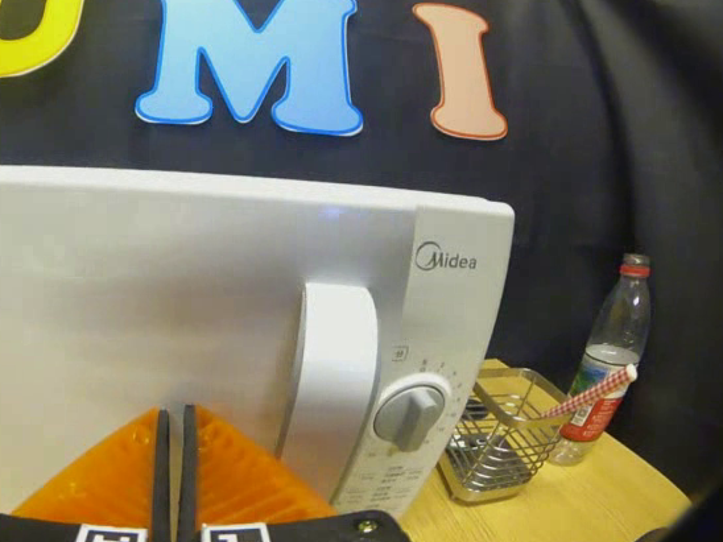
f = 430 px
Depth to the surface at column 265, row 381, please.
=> ~14 cm.
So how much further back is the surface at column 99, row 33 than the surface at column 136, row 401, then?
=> ~34 cm.
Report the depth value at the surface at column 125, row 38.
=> ~49 cm.
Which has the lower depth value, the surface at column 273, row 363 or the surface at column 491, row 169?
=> The surface at column 273, row 363.
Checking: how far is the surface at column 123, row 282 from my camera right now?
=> ~12 cm.
